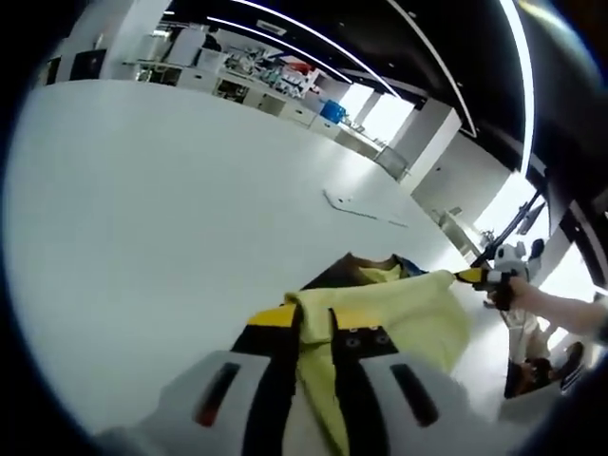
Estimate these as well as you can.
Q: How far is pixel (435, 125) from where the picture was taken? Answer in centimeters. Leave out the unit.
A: 349.4
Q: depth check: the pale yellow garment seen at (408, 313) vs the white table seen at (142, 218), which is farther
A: pale yellow garment
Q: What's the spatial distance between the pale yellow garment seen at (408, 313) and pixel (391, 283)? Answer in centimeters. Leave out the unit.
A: 5.0
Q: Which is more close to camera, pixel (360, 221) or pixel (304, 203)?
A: pixel (304, 203)
